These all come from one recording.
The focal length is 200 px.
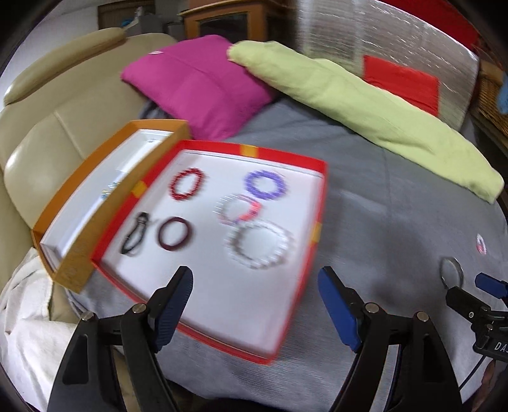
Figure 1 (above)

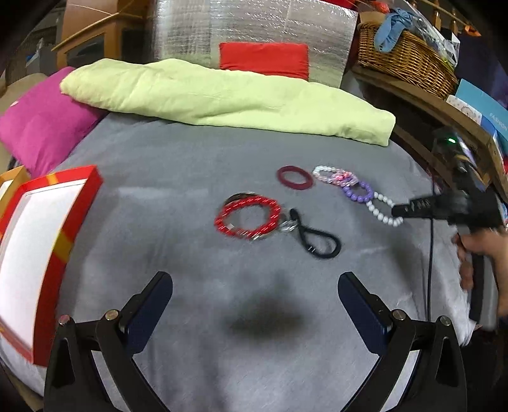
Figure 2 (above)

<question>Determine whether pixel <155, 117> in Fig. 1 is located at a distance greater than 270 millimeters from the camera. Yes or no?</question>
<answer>yes</answer>
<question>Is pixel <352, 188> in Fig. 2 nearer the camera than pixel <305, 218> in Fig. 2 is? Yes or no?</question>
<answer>no</answer>
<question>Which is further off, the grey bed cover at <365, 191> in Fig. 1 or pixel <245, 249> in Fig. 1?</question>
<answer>the grey bed cover at <365, 191> in Fig. 1</answer>
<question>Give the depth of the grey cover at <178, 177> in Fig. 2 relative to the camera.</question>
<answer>250 millimeters</answer>
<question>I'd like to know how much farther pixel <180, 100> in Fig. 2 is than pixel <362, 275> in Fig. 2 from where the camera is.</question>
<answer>148 millimeters</answer>
